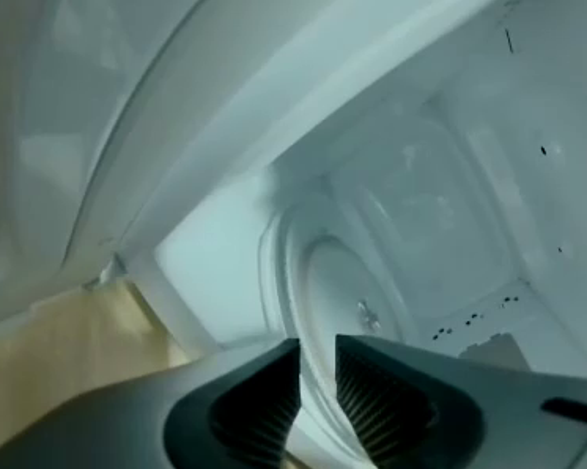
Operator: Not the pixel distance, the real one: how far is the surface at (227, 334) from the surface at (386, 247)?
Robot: approx 26 cm
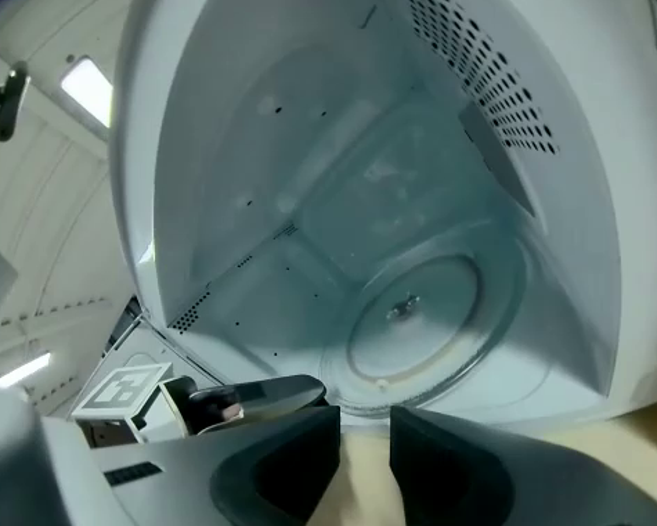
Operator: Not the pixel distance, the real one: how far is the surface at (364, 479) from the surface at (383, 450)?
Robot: approx 3 cm
